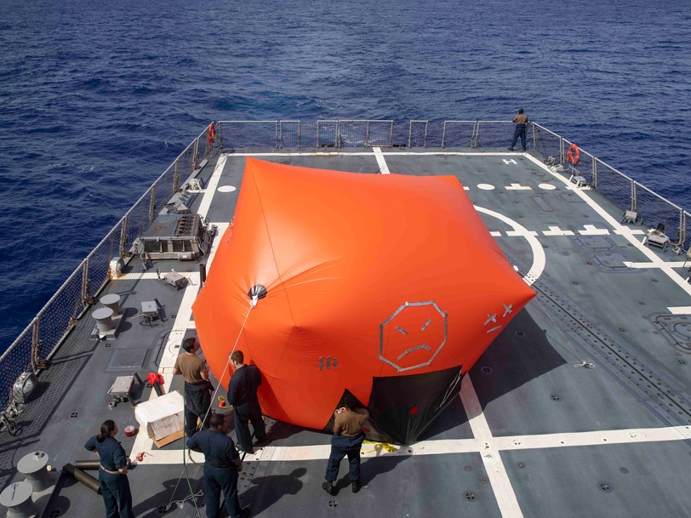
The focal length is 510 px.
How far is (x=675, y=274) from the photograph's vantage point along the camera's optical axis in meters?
16.9

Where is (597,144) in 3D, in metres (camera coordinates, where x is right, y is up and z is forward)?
(24.17, 11.01, 48.25)

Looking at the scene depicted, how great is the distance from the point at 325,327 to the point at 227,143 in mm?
37468

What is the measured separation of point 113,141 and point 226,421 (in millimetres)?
43679

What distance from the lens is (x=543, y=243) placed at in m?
18.8

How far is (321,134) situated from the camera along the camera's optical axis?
4278 centimetres

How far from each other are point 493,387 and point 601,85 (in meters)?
74.1

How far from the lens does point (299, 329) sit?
29.6 feet

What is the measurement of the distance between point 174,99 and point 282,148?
43.7 m

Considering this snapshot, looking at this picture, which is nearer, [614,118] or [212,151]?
[212,151]

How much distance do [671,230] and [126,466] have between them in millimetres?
29784

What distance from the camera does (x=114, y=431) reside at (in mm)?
8268

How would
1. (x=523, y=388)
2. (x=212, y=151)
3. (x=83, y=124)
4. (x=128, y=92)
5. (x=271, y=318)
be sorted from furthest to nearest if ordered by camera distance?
(x=128, y=92) > (x=83, y=124) > (x=212, y=151) > (x=523, y=388) > (x=271, y=318)

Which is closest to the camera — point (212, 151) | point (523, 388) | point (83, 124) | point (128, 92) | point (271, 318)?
point (271, 318)

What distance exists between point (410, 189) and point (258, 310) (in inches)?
193

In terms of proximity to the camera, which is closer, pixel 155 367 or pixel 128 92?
pixel 155 367

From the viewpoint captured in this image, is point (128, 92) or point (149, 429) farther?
point (128, 92)

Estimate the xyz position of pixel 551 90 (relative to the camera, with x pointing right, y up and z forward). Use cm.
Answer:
(2800, 2287, 6832)

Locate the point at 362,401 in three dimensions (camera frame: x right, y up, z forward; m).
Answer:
(0.34, -2.79, 10.00)

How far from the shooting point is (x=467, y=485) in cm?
997

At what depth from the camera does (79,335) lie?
1371cm

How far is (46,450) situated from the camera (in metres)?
10.3

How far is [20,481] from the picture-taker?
9139 millimetres
